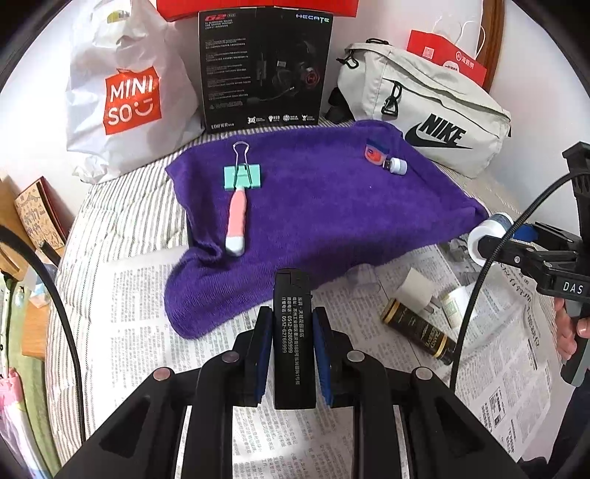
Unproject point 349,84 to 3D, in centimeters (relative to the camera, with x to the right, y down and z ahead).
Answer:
(11.4, -33.1, 33.4)

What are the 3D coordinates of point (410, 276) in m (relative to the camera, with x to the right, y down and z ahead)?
(0.098, 0.018, 0.168)

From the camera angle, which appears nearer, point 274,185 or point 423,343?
point 423,343

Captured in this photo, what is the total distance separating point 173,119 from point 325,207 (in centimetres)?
25.8

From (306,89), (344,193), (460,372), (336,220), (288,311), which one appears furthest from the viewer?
(306,89)

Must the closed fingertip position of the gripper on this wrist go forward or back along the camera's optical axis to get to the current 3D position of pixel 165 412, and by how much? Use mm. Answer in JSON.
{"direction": "back", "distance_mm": 83}

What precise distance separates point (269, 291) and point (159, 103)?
277 mm

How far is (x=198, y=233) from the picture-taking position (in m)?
0.176

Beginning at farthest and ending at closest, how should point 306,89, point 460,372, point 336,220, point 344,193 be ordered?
point 306,89 > point 344,193 > point 336,220 > point 460,372

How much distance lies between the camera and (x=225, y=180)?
9.52 inches

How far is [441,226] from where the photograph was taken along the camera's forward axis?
201 millimetres

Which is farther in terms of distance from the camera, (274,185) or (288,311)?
(274,185)

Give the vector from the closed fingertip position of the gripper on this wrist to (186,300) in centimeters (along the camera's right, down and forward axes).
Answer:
(-7.1, -0.4, 1.0)

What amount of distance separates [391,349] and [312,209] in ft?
0.511

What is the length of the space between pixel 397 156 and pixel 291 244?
0.256m

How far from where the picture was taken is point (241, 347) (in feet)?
0.277

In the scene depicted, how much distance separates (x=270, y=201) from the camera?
23.8 cm

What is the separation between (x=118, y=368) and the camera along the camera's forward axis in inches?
5.00

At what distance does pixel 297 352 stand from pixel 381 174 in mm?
275

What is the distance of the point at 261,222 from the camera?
219 mm

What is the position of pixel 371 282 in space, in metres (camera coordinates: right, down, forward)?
(0.072, 0.024, 0.193)

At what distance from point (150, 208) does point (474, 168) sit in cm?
56.9

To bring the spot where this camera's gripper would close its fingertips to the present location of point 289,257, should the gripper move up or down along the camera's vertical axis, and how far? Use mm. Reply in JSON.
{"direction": "up", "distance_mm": 33}

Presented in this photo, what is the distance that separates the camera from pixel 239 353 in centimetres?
8.0

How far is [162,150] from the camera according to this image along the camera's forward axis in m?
0.282

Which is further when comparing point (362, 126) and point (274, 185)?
point (362, 126)

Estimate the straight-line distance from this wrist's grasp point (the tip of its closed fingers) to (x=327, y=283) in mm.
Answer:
69
